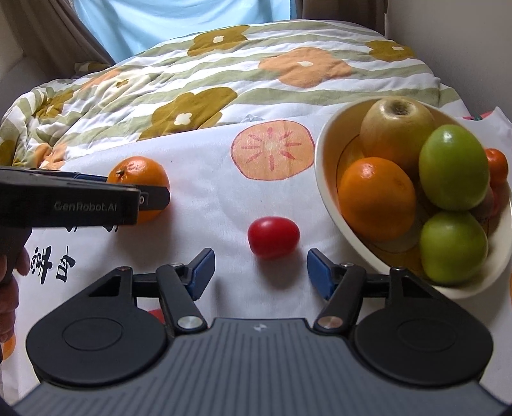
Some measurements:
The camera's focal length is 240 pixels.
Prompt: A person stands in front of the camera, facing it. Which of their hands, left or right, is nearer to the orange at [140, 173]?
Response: right

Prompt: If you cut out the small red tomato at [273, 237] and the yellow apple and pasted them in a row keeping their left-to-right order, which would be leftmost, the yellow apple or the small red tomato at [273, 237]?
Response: the small red tomato

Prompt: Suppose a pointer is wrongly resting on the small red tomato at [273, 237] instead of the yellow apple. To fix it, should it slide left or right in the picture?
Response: right

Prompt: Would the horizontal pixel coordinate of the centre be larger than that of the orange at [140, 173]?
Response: yes

